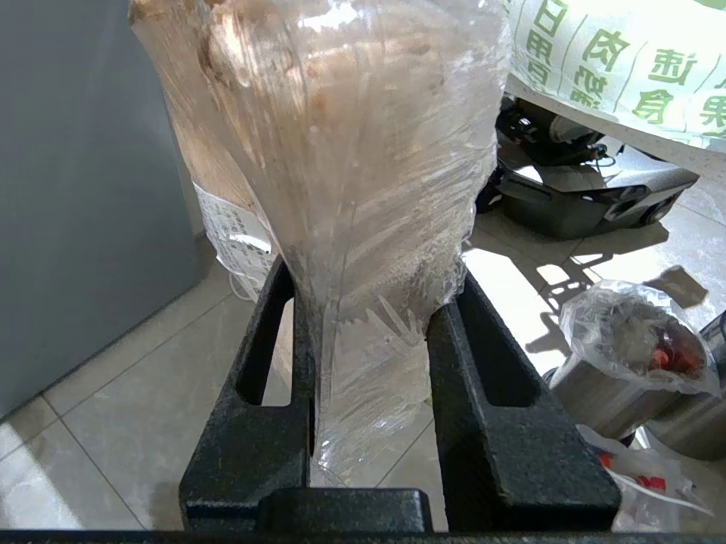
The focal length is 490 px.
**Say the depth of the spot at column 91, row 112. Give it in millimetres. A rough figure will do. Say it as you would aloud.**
seven hundred seventy-eight millimetres

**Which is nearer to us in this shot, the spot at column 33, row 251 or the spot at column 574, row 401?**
the spot at column 33, row 251

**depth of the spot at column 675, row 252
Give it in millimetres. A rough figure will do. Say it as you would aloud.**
one thousand four hundred ninety-three millimetres

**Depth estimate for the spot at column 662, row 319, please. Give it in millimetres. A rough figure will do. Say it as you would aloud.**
nine hundred seventy-eight millimetres

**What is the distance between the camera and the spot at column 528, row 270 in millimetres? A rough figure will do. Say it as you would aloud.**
one thousand four hundred six millimetres

